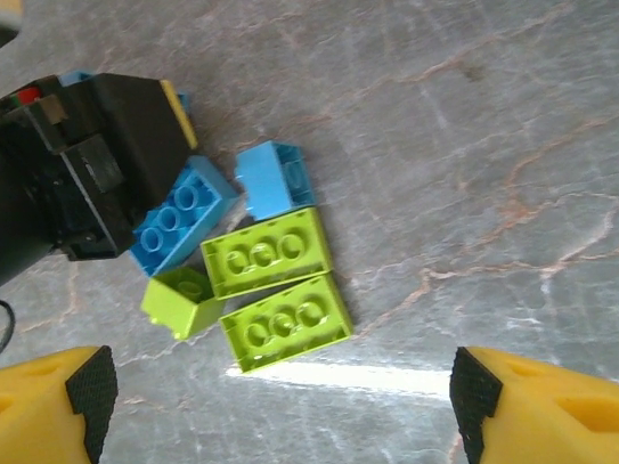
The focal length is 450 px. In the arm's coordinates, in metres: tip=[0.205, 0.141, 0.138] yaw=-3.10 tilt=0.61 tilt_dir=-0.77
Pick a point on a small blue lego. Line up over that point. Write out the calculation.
Small blue lego: pixel (269, 169)
Spot straight below the gripper: (401, 267)
Error right in the picture ≈ -0.051 m
Error up in the picture ≈ 0.046 m
Picture right, in the arm's axes = (cos(yaw), sin(yaw)) = (cos(-3.10), sin(-3.10)) = (-0.999, -0.042)
Picture up, in the arm's axes = (-sin(yaw), cos(yaw)) = (0.042, -0.999)
Move = error right × picture right + error up × picture up = -0.051 × (-0.999, -0.042) + 0.046 × (0.042, -0.999) = (0.053, -0.044) m
Target = tip + move = (0.205, 0.141) + (0.053, -0.044) = (0.258, 0.097) m
Length of the move = √(0.053² + (-0.044)²) = 0.069 m
Already lined up (within 0.02 m)? 0.069 ≥ 0.02, so no
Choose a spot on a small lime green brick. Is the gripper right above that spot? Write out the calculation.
Small lime green brick: pixel (302, 319)
Spot straight below the gripper: (401, 267)
Error right in the picture ≈ -0.044 m
Error up in the picture ≈ -0.026 m
Picture right, in the arm's axes = (cos(yaw), sin(yaw)) = (cos(-3.10), sin(-3.10)) = (-0.999, -0.042)
Picture up, in the arm's axes = (-sin(yaw), cos(yaw)) = (0.042, -0.999)
Move = error right × picture right + error up × picture up = -0.044 × (-0.999, -0.042) + (-0.026) × (0.042, -0.999) = (0.043, 0.028) m
Target = tip + move = (0.205, 0.141) + (0.043, 0.028) = (0.248, 0.169) m
Length of the move = √(0.043² + 0.028²) = 0.051 m
Lined up (within 0.02 m)? 0.051 ≥ 0.02, so no
